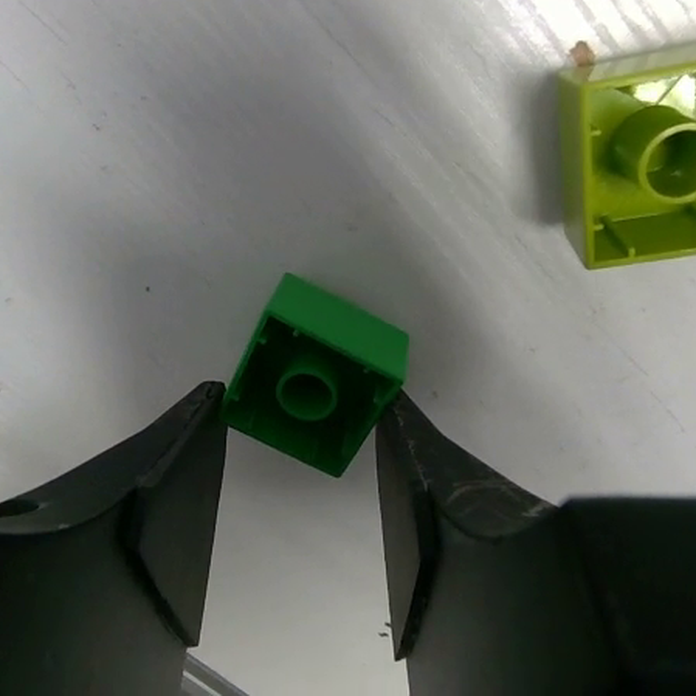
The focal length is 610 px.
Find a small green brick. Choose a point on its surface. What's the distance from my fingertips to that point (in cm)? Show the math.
Where the fingertips would meet: pixel (301, 398), depth: about 14.9 cm
Small green brick: pixel (323, 369), depth: about 13.1 cm
Forward = object depth - fingertip depth = 13.1 - 14.9 = -1.8 cm
Right of the fingertips: about 0.5 cm
Down from the fingertips: about -0.8 cm
Straight-line distance = sqrt(forward^2 + right^2 + down^2) = sqrt((-1.8)^2 + 0.5^2 + (-0.8)^2) = 2.0 cm
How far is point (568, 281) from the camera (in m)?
0.132
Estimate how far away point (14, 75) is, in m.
0.127
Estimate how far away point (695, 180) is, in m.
0.102
